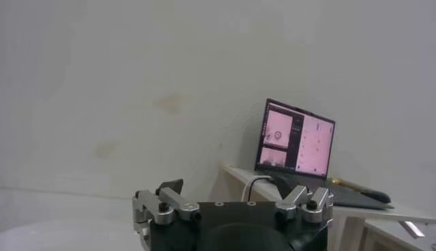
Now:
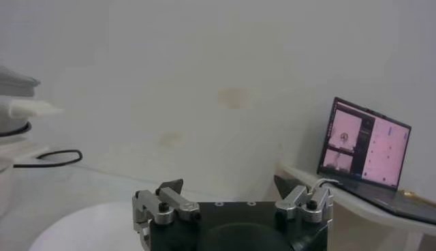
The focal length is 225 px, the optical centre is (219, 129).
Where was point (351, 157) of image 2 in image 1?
[285, 153]
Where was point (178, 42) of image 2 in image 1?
[108, 49]
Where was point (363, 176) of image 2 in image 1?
[296, 169]
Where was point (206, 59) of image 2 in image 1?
[139, 66]
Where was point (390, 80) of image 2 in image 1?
[316, 80]
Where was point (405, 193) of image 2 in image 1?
[333, 180]
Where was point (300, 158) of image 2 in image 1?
[240, 157]
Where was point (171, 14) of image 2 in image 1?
[98, 20]
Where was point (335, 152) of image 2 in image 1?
[270, 149]
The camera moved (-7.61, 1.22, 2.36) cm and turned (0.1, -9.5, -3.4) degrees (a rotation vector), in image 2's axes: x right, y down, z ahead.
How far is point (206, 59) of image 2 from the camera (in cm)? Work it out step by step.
Same point in image 1: (139, 66)
Lens distortion: small
Without the rotation = (139, 66) rotated by (-0.1, 9.5, 3.4) degrees = (183, 66)
Parallax in x = 183 - 206 = -23 px
Pixels from centre = 183 - 219 = -36 px
Depth = (focal length × move right - pixels from centre × move ahead) / parallax = (225 × (-7.61) - (-36) × 2.36) / (-23) = (-1712.25 - (-84.96)) / (-23) = -1627.29 / (-23) = 70.8 cm
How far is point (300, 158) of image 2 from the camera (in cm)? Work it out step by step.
Same point in image 1: (240, 157)
Lens distortion: small
Without the rotation = (240, 157) rotated by (-0.1, 9.5, 3.4) degrees = (277, 161)
Parallax in x = 277 - 300 = -23 px
Pixels from centre = 277 - 219 = 58 px
Depth = (focal length × move right - pixels from centre × move ahead) / parallax = (225 × (-7.61) - 58 × 2.36) / (-23) = (-1712.25 - 136.88) / (-23) = -1849.13 / (-23) = 80.4 cm
